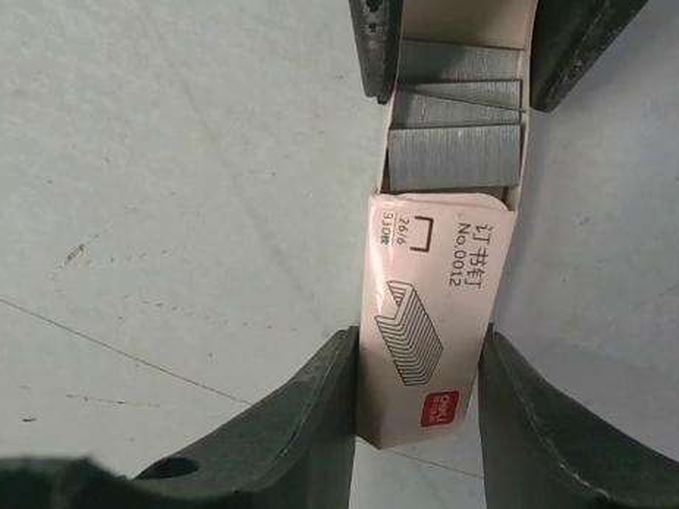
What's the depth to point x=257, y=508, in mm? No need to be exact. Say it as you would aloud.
Fifty-six millimetres

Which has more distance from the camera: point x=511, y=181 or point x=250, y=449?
Point x=511, y=181

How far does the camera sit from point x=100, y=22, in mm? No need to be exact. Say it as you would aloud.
One hundred thirty-four millimetres

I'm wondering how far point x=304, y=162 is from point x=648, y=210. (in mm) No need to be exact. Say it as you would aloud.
Seventy-nine millimetres

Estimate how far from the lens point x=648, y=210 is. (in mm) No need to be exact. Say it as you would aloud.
One hundred thirty-eight millimetres

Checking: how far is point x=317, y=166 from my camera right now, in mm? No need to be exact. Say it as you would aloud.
One hundred forty-one millimetres

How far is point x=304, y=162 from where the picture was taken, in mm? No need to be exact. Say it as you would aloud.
One hundred forty-one millimetres

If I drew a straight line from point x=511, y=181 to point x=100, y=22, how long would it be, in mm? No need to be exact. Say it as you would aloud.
Eighty-eight millimetres

